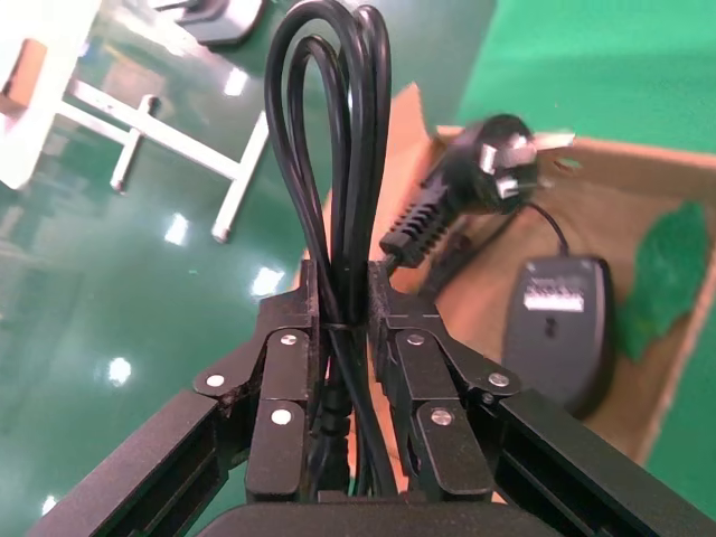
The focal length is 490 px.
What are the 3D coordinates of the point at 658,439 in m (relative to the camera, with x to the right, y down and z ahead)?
(0.165, 0.094, 0.281)

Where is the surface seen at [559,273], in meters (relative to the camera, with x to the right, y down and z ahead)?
(0.118, 0.003, 0.298)

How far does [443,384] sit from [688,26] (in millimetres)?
334

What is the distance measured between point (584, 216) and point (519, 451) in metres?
0.262

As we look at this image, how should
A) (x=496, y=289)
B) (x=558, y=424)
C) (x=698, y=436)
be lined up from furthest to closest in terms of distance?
(x=496, y=289) > (x=698, y=436) > (x=558, y=424)

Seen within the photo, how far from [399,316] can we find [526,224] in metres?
0.241

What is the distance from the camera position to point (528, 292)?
30.5 centimetres

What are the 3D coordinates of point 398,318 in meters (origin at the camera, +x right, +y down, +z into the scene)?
(0.011, 0.013, 0.132)

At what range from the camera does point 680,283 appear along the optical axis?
29.0 cm

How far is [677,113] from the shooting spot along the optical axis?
313 millimetres

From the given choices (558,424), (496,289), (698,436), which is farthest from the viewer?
(496,289)

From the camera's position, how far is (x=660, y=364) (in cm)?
28.6

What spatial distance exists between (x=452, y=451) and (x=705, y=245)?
27.0 cm

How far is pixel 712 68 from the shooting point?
309 mm

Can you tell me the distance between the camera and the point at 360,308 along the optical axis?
0.160 meters

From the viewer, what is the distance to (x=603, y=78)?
1.121 feet

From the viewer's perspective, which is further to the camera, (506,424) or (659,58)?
(659,58)

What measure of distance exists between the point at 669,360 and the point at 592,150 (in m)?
0.126

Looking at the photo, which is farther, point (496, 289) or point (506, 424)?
point (496, 289)

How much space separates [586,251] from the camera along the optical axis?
32.1cm

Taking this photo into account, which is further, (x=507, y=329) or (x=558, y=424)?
(x=507, y=329)

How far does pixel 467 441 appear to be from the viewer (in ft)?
0.298

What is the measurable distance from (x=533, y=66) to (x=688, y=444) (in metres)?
0.267
